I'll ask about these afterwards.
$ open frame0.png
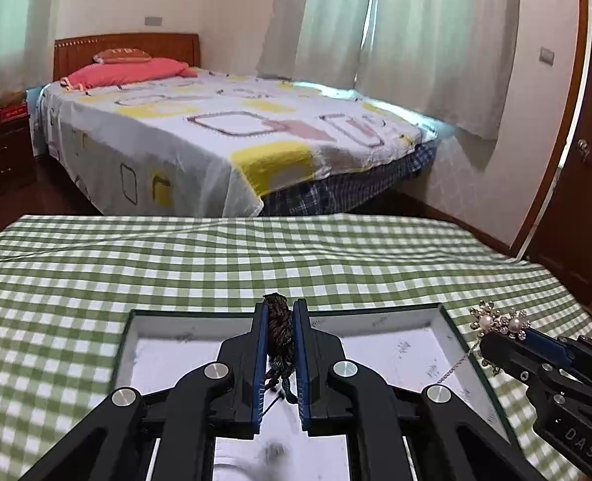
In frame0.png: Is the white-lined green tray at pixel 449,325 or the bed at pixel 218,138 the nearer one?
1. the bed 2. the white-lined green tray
2
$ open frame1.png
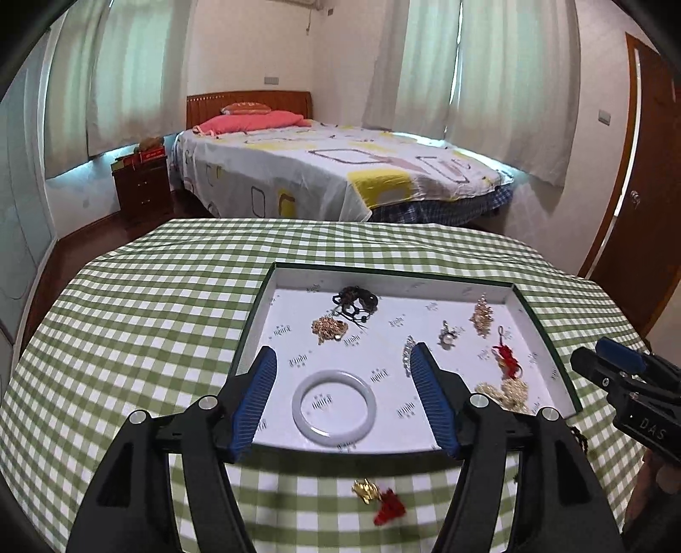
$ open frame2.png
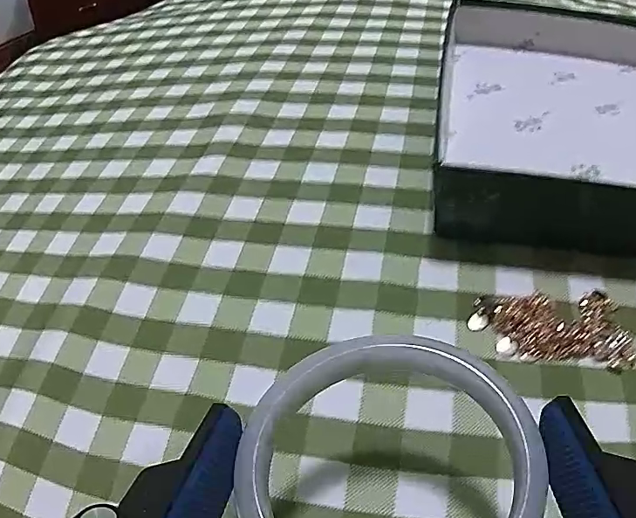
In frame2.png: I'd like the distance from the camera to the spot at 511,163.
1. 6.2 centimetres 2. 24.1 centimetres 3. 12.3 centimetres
2
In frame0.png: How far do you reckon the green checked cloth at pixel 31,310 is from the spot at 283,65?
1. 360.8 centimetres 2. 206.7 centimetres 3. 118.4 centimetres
2
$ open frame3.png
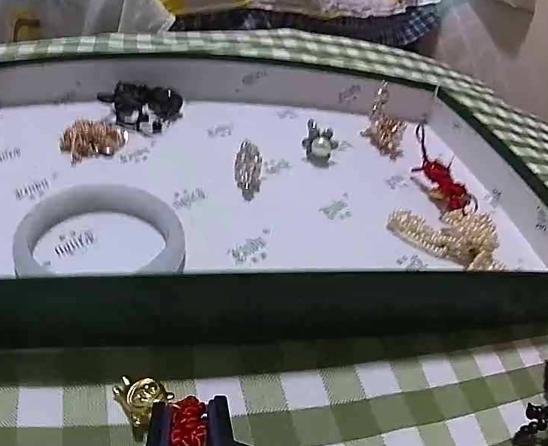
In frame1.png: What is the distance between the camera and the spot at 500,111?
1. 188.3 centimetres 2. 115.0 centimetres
2
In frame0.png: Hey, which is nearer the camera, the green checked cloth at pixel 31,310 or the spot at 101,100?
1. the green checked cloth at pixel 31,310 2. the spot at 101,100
1
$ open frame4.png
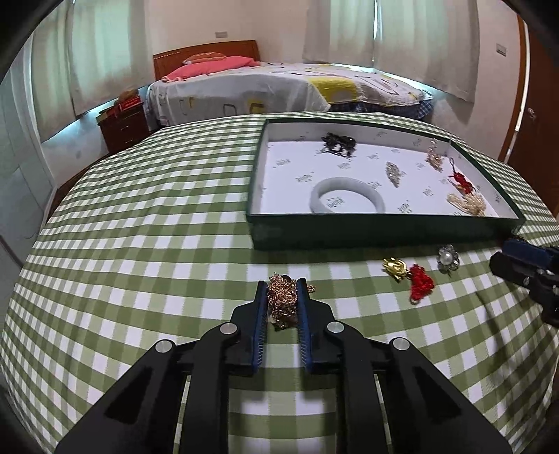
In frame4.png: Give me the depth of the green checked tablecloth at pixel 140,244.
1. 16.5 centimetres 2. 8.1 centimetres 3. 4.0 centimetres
1
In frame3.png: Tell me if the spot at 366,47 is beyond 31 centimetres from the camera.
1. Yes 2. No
1
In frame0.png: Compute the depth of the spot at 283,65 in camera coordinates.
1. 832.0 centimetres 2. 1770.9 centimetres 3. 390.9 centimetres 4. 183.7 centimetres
4
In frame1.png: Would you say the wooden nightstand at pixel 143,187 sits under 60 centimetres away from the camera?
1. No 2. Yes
1
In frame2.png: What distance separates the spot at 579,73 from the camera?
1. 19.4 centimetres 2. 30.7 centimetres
2
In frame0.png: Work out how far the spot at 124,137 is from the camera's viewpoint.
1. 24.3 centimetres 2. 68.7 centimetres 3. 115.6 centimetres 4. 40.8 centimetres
2
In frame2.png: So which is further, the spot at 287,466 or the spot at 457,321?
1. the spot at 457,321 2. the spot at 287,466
1
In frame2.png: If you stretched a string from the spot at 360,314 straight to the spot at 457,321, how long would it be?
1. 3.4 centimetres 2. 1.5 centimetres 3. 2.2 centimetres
1
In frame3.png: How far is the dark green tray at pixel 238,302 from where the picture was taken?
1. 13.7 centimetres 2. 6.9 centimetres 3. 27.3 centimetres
1
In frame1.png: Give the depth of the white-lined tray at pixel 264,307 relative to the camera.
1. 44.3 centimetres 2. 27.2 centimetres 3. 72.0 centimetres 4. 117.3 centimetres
2
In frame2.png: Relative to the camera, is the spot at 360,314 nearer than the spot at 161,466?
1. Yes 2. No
2
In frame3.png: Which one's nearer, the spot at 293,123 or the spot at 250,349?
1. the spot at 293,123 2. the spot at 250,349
2
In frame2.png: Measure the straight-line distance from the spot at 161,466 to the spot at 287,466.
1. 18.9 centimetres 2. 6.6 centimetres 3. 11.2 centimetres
2
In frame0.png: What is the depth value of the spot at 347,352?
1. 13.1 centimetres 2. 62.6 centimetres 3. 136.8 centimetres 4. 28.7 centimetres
4
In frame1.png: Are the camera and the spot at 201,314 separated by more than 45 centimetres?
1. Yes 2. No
2
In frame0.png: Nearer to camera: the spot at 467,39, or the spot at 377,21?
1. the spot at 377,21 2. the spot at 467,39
2
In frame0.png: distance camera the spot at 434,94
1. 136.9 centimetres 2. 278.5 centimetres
1
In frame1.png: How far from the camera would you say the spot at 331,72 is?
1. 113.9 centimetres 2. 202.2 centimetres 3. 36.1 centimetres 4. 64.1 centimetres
2
